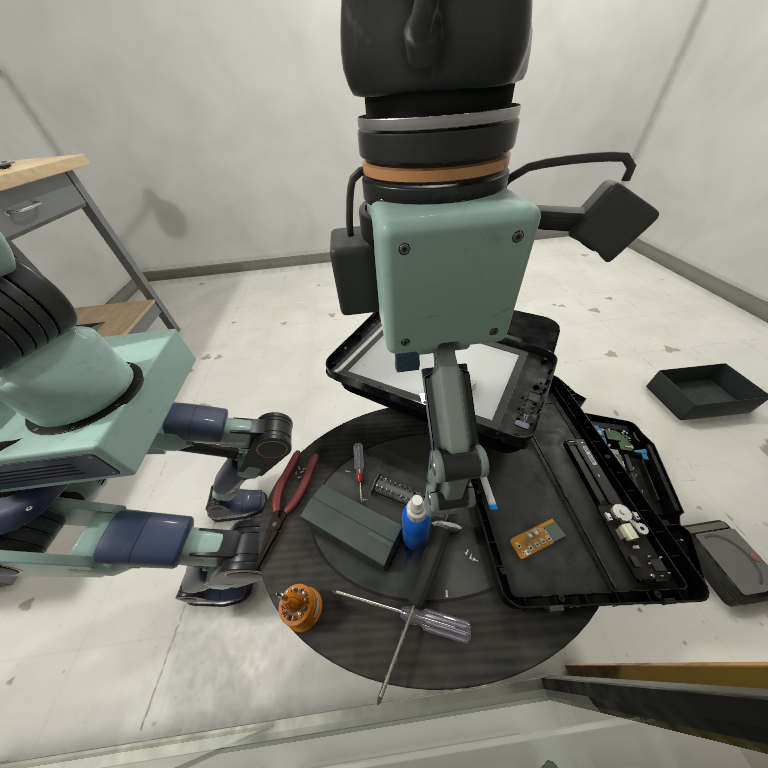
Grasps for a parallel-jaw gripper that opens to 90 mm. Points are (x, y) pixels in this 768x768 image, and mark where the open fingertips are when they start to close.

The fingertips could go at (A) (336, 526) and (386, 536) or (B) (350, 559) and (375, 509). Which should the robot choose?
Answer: B

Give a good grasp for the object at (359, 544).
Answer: [[338, 552], [365, 503]]

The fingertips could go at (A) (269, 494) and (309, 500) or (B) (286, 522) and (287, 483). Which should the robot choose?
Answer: A

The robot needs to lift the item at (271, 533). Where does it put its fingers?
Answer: [[268, 499], [304, 508]]

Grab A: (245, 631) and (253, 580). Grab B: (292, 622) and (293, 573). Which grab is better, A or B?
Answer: B

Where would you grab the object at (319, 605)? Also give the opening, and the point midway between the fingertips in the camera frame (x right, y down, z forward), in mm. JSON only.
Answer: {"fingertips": [[273, 620], [298, 579]], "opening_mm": 46, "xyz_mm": [-122, 268, 360]}

